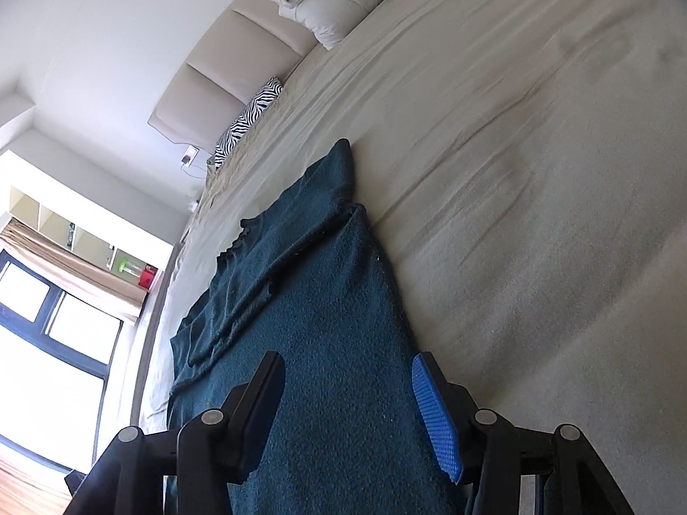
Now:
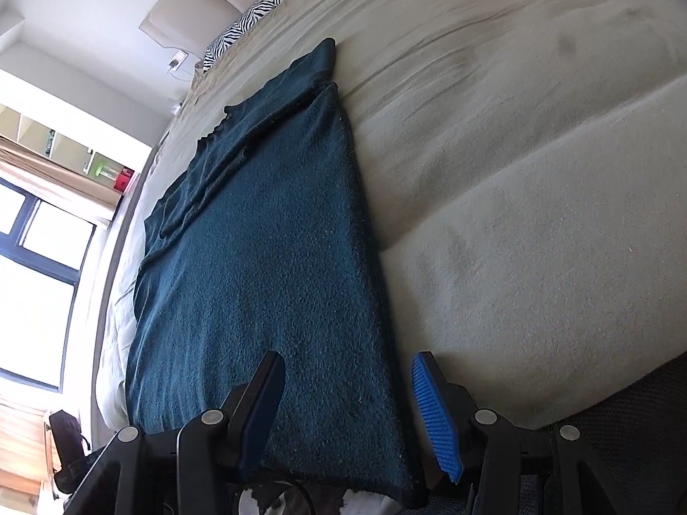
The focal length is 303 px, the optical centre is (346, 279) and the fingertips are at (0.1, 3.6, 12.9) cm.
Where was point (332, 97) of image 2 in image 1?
[363, 228]
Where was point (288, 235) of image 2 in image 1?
[337, 409]
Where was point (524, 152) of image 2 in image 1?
[609, 302]
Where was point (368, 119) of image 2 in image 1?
[412, 259]
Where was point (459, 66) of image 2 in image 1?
[509, 177]
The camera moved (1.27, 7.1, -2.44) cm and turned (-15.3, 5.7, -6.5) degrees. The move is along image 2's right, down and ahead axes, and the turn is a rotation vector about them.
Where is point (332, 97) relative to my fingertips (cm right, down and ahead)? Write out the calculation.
Same point in image 1: (363, 228)
Lens distortion: too large to triangulate
Estimated depth ≈ 26.6 cm
Right of the camera ≈ -1.5 cm
Down from the camera ≈ -18.4 cm
From the fingertips = (right, down, depth) − fingertips = (-1.5, -18.4, 26.6) − (0.1, 3.6, 12.9) = (-1.6, -22.0, 13.7) cm
Is that point where the fingertips would close? no
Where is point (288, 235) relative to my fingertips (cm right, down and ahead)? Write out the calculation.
Same point in image 1: (337, 409)
Lens distortion: too large to triangulate
Estimated depth ≈ 24.7 cm
Right of the camera ≈ -4.9 cm
Down from the camera ≈ -3.7 cm
From the fingertips = (right, down, depth) − fingertips = (-4.9, -3.7, 24.7) − (0.1, 3.6, 12.9) = (-5.0, -7.3, 11.8) cm
Is that point where the fingertips would close? no
